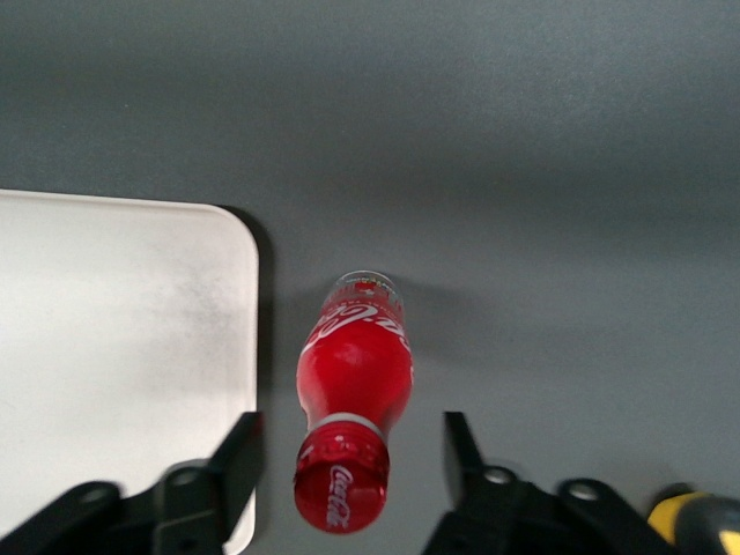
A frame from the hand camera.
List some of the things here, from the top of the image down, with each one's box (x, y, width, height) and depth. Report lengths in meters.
white tray: [0, 190, 258, 346], 0.296 m
red coca-cola bottle: [295, 271, 118, 263], 0.157 m
yellow black tool: [649, 483, 91, 72], 0.303 m

